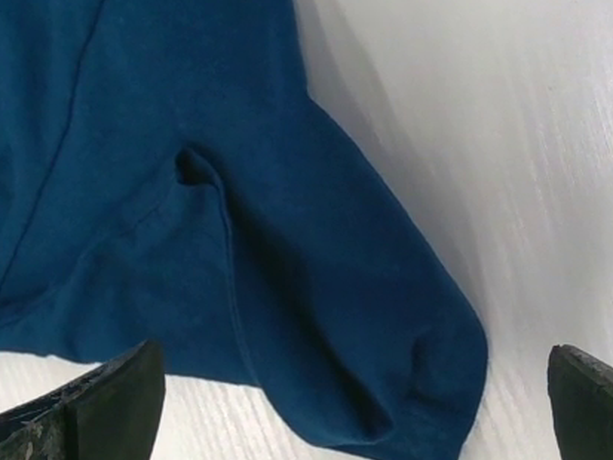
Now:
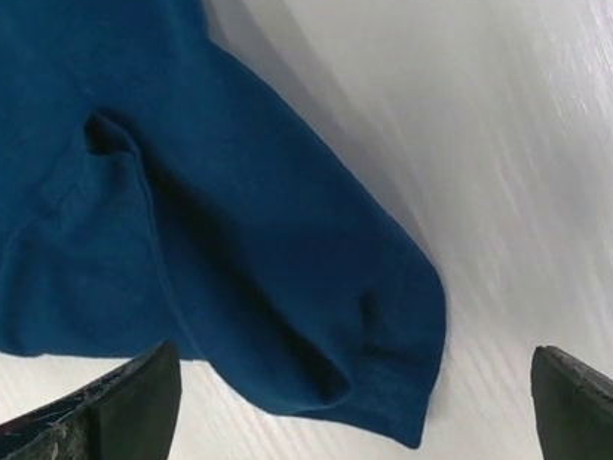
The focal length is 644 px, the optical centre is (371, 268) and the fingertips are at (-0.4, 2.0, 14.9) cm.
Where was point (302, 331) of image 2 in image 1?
[354, 370]
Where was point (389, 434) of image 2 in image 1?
out of view
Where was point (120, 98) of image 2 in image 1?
[212, 136]
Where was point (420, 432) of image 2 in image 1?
out of view
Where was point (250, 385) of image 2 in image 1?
[298, 415]
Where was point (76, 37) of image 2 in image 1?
[182, 78]
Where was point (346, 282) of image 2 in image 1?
[401, 330]
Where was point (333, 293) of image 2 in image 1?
[388, 338]
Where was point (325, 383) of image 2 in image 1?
[369, 421]
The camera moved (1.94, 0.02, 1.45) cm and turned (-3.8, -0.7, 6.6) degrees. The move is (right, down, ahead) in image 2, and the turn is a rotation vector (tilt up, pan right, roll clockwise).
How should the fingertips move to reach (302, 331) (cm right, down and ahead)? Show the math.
Match in image 1: (354, 370)
Lens distortion: small
With the camera's turn undone = (354, 370) rotated by (3.8, 0.7, -6.6) degrees = (371, 328)
Shift in x = 371 - 302 = 69 px
Pixels from centre = 371 - 371 = 0 px
Depth = (focal length · move right - pixels from centre · move ahead) / shift = (644 · 1.94 - 0 · 1.45) / 69 = (1249.36 - 0) / 69 = 1249.36 / 69 = 18.1 cm
Right of the camera = (x - centre x) · depth / focal length = (302 - 371) · 18.1 / 644 = -1.9 cm
Down from the camera = (y - centre y) · depth / focal length = (331 - 268) · 18.1 / 644 = 1.8 cm
Offset = (right, down, depth) - fingertips = (-1.9, 1.8, 18.1) - (-0.4, 2.0, 14.9) = (-1.5, -0.2, 3.2) cm
Is that point where the fingertips would close? no
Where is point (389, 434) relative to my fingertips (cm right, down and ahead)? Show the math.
Match in image 1: out of view, so can't triangulate
Estimated depth ≈ 18.8 cm
Right of the camera = (x - centre x) · depth / focal length = (389 - 371) · 18.8 / 644 = 0.5 cm
Down from the camera = (y - centre y) · depth / focal length = (434 - 268) · 18.8 / 644 = 4.8 cm
Offset = (right, down, depth) - fingertips = (0.5, 4.8, 18.8) - (-0.4, 2.0, 14.9) = (0.9, 2.8, 3.9) cm
Is that point where the fingertips would close? no
